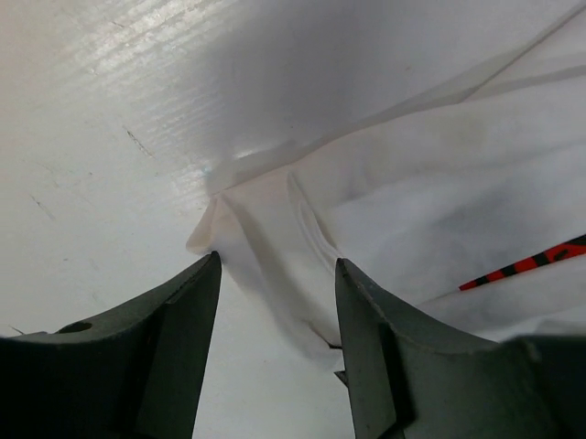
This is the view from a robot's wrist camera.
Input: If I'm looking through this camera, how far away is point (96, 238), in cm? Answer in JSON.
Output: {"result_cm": 19.5}
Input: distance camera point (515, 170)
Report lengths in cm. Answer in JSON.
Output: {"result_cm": 18.3}
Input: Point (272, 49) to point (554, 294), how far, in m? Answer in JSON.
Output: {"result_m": 0.234}
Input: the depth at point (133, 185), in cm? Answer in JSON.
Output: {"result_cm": 17.8}
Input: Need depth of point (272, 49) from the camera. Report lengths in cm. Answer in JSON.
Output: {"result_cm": 14.7}
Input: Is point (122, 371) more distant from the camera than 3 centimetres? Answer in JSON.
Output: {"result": true}
